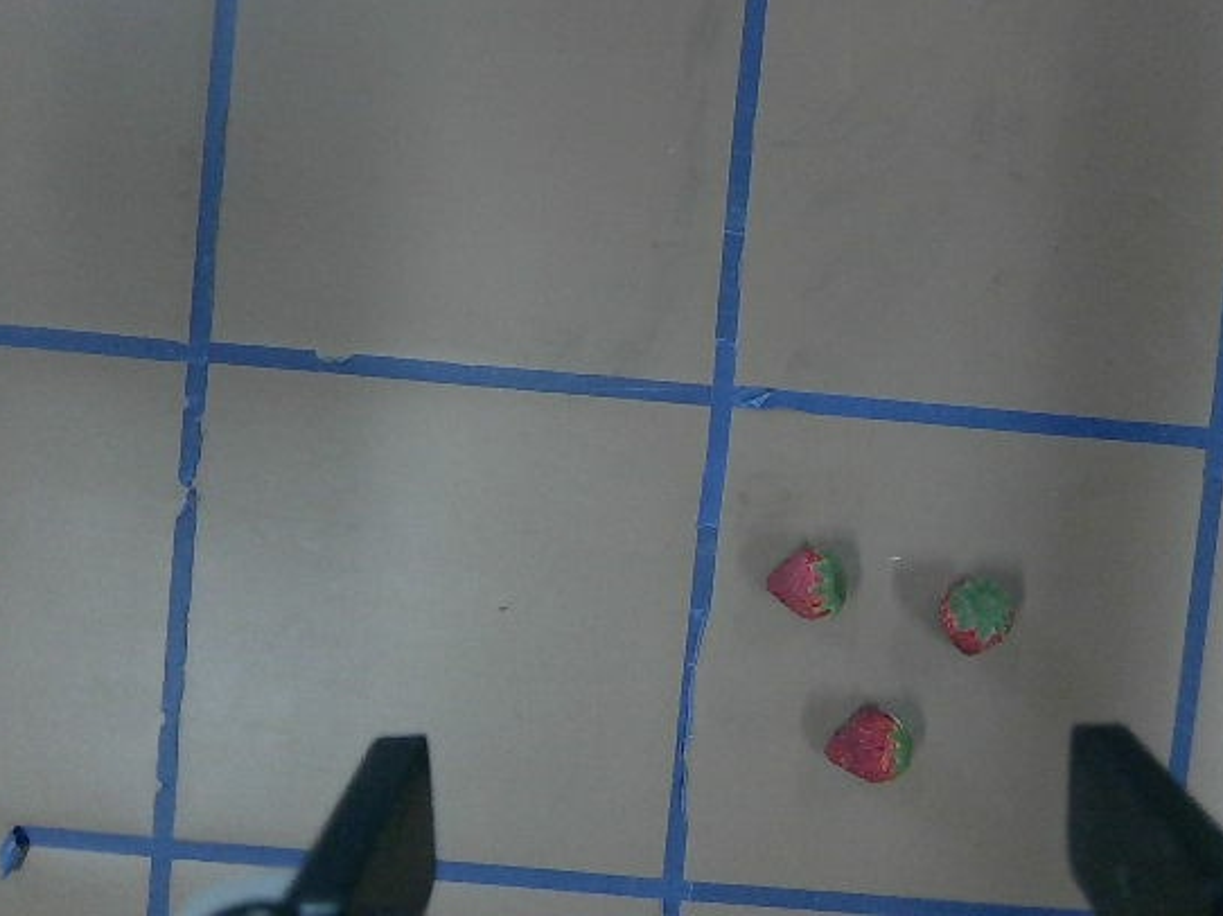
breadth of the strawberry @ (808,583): 32 mm.
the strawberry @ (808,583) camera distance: 466 mm.
